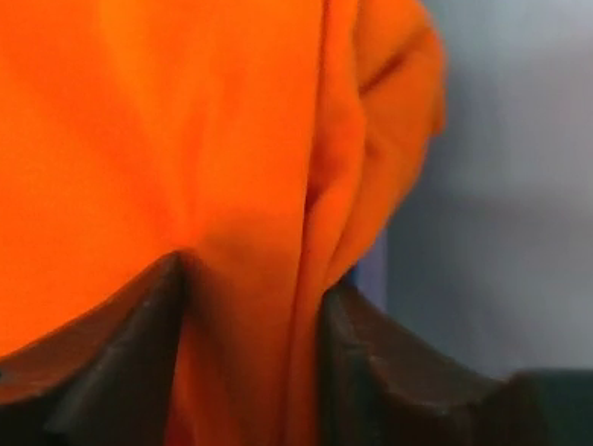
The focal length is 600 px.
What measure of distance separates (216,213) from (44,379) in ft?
0.212

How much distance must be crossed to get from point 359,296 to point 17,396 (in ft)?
0.227

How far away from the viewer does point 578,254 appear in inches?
6.39

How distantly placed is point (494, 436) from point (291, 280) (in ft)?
0.290

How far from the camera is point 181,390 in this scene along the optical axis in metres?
0.143

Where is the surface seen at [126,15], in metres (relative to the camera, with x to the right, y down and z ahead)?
(-0.045, -0.055, 0.154)

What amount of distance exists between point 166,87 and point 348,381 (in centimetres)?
9.9

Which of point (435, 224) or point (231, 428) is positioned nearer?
point (231, 428)

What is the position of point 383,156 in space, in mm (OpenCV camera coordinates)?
(20, -16, 140)

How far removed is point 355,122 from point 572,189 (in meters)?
0.070

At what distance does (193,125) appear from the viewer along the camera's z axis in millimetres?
148

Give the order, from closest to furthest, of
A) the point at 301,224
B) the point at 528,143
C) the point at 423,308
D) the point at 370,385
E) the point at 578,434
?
the point at 578,434 → the point at 370,385 → the point at 301,224 → the point at 528,143 → the point at 423,308

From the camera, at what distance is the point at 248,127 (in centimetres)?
13.4

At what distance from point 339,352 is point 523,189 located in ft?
0.364

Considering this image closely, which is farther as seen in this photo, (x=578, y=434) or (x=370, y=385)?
(x=370, y=385)

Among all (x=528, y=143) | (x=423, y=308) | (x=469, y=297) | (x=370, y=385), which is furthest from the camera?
(x=423, y=308)

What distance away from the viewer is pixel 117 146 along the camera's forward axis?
155 millimetres

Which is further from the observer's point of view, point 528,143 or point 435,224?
point 435,224

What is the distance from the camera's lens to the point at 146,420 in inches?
4.16

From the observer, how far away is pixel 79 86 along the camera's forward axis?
0.157 meters

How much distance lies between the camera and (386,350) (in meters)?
0.089

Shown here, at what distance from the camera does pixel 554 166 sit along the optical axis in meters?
0.169

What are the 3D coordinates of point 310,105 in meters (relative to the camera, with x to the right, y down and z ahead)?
(0.003, -0.025, 0.129)
